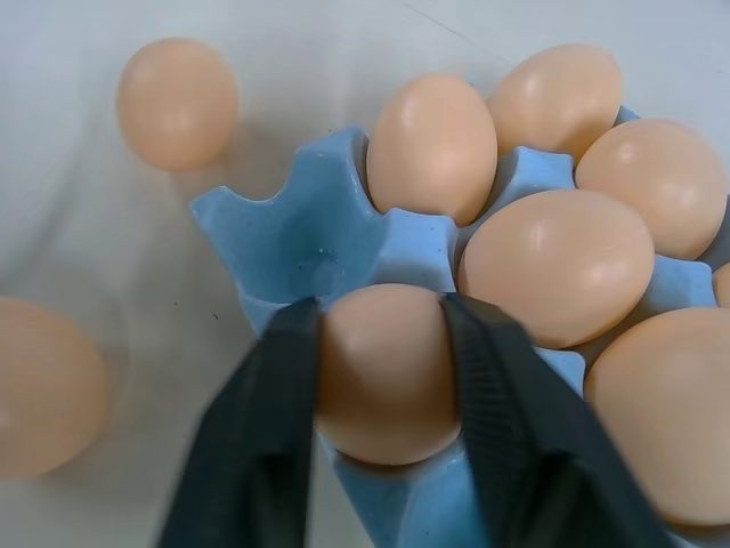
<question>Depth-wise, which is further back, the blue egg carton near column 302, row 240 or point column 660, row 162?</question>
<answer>The blue egg carton near column 302, row 240.</answer>
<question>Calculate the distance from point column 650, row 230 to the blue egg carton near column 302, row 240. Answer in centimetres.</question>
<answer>About 10.0 centimetres.</answer>
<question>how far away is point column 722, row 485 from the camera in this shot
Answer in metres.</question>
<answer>About 0.084 metres.</answer>
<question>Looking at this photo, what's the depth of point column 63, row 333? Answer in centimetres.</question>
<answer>About 11.1 centimetres.</answer>
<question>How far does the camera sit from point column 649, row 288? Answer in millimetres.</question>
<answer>About 108 millimetres.</answer>
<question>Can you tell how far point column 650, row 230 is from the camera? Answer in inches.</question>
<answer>About 4.6 inches.</answer>
